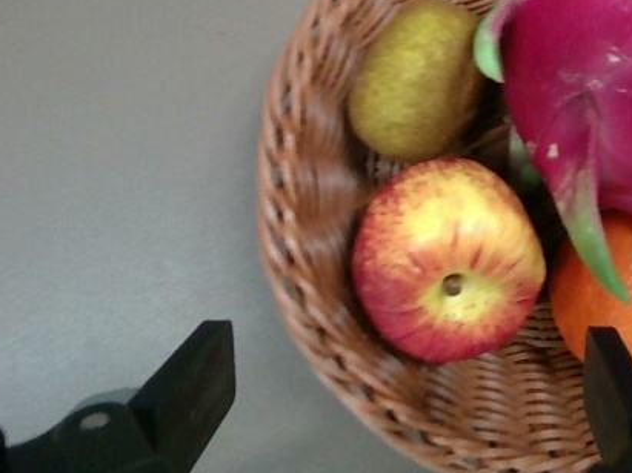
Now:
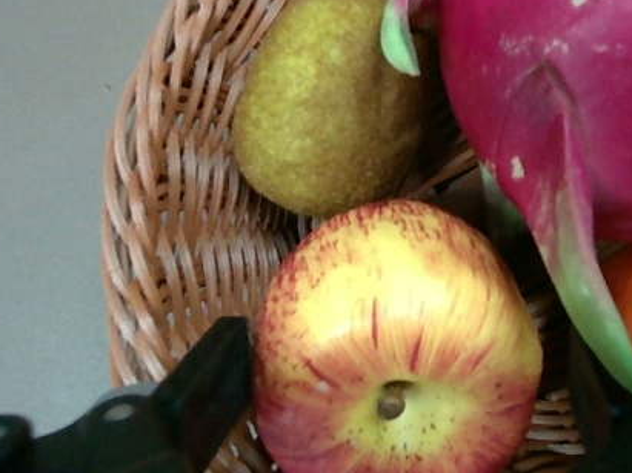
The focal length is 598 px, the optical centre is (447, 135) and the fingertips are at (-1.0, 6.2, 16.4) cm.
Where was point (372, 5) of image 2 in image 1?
[465, 21]
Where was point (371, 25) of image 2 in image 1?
[465, 36]
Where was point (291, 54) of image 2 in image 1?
[408, 49]
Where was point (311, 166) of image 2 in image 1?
[410, 127]
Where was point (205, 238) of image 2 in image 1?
[320, 164]
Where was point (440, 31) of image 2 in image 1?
[510, 49]
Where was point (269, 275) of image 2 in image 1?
[351, 195]
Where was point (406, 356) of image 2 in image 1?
[470, 259]
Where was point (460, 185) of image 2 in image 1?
[491, 150]
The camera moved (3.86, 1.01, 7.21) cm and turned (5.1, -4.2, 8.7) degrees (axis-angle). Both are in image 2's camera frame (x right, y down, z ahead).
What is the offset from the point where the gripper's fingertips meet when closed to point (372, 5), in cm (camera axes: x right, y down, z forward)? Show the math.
Match in image 1: (465, 21)
Lens distortion: small
Without the rotation = (465, 21) rotated by (-5.1, 4.2, -8.7) degrees = (495, 70)
Disparity in x = 495 - 372 = 123 px
Pixels from centre = 495 - 447 = 48 px
Depth = (focal length × move right - pixels from centre × move ahead) / disparity = (598 × 3.86 - 48 × 7.21) / 123 = (2308.28 - 346.08) / 123 = 1962.2 / 123 = 16.0 cm
Right of the camera = (x - centre x) × depth / focal length = (372 - 447) × 16.0 / 598 = -2.0 cm
Down from the camera = (y - centre y) × depth / focal length = (5 - 135) × 16.0 / 598 = -3.5 cm
Offset = (right, down, depth) - fingertips = (-2.0, -3.5, 16.0) - (-1.0, 6.2, 16.4) = (-1.0, -9.7, -0.4) cm
Is that point where the fingertips would close? no
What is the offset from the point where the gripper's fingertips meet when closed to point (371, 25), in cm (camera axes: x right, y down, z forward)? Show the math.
Match in image 1: (465, 36)
Lens distortion: small
Without the rotation = (465, 36) rotated by (-5.1, 4.2, -8.7) degrees = (497, 85)
Disparity in x = 497 - 371 = 126 px
Pixels from centre = 497 - 447 = 50 px
Depth = (focal length × move right - pixels from centre × move ahead) / disparity = (598 × 3.86 - 50 × 7.21) / 126 = (2308.28 - 360.5) / 126 = 1947.78 / 126 = 15.5 cm
Right of the camera = (x - centre x) × depth / focal length = (371 - 447) × 15.5 / 598 = -2.0 cm
Down from the camera = (y - centre y) × depth / focal length = (25 - 135) × 15.5 / 598 = -2.9 cm
Offset = (right, down, depth) - fingertips = (-2.0, -2.9, 15.5) - (-1.0, 6.2, 16.4) = (-1.0, -9.1, -0.9) cm
Is that point where the fingertips would close? no
